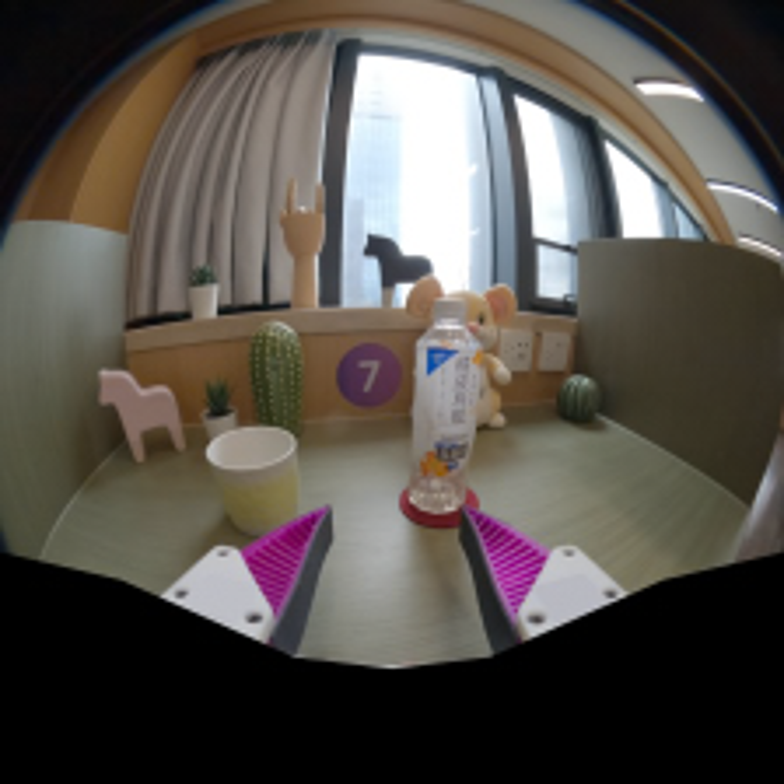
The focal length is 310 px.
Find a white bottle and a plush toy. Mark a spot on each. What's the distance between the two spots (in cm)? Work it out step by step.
White bottle: pixel (446, 372), depth: about 25.3 cm
Plush toy: pixel (484, 313), depth: about 47.4 cm
Difference in the image plane: about 15.3 cm
Depth difference = 47.4 - 25.3 = 22.1 cm
Distance = sqrt(difference in the image plane^2 + depth difference^2) = sqrt(15.3^2 + 22.1^2) = 26.9 cm
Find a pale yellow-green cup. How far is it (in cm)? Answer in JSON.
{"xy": [253, 470], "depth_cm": 23.2}
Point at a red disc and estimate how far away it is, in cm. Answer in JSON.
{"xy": [421, 519], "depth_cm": 29.4}
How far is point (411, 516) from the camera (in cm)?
30.2
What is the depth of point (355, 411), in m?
0.564
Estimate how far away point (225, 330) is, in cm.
46.8
